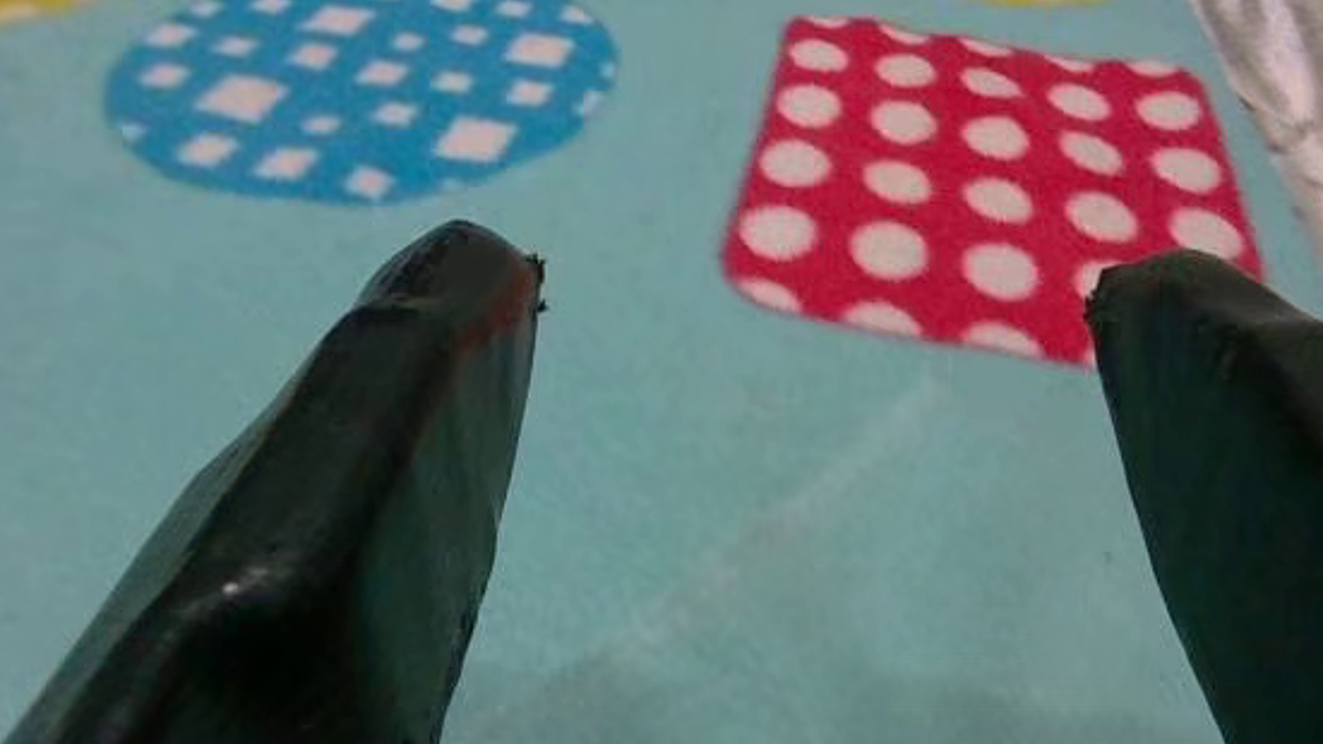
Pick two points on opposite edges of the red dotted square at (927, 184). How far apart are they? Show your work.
Actual span ≈ 13.8 cm
Edge pixels: (753, 158), (1251, 234)
Span in pixels = √((1251 − 753)² + (234 − 158)²) = 504 px
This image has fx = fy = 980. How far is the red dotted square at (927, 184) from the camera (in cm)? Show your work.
Distance = focal length × actual span ÷ span in pixels = 980 × 13.8 ÷ 504 = 26.8 cm
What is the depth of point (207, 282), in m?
0.210
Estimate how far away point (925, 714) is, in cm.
15.2
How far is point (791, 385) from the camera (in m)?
0.207
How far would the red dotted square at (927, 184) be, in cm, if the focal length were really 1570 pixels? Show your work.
Distance = focal length × actual span ÷ span in pixels = 1570 × 13.8 ÷ 504 = 43.0 cm
